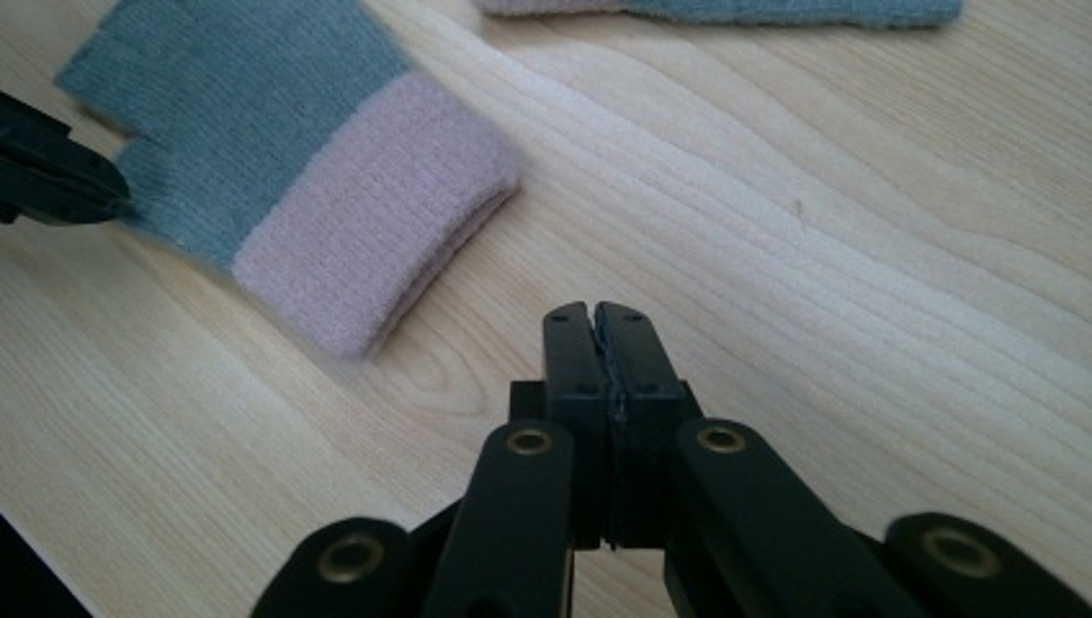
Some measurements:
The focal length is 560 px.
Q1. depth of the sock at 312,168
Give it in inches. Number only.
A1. 6.5

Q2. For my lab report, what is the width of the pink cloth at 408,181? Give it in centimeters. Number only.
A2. 5.1

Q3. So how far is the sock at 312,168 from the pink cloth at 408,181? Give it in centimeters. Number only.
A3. 3.0

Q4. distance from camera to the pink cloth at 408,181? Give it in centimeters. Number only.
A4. 16.1

